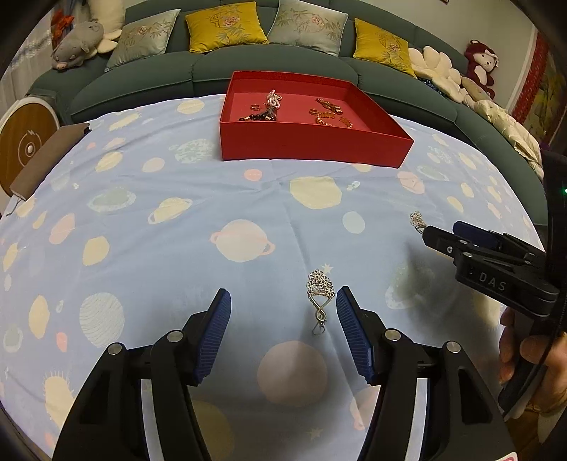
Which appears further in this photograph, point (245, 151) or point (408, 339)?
point (245, 151)

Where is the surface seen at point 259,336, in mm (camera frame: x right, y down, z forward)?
(-17, 66, 137)

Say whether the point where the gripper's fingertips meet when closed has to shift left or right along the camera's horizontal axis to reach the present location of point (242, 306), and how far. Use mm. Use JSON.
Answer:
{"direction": "left", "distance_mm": 29}

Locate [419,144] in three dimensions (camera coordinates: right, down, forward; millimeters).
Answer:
(262, -182, 339)

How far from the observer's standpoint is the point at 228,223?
0.185 meters

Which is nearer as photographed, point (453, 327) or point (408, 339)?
point (408, 339)

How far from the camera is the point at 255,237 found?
181 millimetres

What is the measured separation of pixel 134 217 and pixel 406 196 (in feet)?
0.991

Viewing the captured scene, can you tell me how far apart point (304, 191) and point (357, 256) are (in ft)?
0.276

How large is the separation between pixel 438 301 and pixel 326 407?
13.7 centimetres

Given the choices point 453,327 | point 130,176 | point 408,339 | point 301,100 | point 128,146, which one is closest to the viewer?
point 408,339

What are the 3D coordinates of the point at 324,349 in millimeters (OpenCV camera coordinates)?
(28, 76, 136)

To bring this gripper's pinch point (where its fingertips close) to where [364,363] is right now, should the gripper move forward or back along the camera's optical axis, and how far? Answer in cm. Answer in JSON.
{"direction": "back", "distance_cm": 6.0}

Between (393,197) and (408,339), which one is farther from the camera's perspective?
(393,197)

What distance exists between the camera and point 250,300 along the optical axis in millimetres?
150

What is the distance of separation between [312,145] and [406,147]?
130 mm

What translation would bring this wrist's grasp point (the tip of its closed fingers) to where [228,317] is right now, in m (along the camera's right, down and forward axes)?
(-0.032, 0.010, -0.014)

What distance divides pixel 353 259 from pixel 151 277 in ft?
0.544

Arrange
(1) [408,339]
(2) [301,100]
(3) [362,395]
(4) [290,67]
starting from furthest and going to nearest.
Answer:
1. (4) [290,67]
2. (2) [301,100]
3. (3) [362,395]
4. (1) [408,339]

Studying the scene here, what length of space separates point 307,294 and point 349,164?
0.178m

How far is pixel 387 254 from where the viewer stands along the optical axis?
18.6 centimetres

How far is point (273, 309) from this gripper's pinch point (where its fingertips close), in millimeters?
25

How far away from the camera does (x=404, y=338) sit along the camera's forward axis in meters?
0.072

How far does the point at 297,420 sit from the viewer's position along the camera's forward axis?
4.16 inches

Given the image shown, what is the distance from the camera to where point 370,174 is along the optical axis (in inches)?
9.84

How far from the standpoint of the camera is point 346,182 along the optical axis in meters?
0.232

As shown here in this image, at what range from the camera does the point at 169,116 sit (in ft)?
0.945
